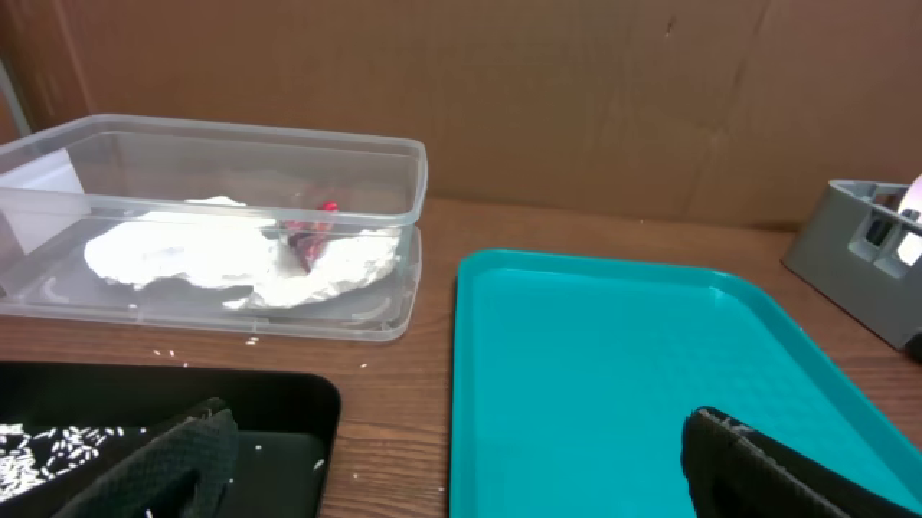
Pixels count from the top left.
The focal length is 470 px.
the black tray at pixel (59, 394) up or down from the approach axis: down
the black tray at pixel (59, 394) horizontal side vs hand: left
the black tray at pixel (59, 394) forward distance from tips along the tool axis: 12.8 centimeters
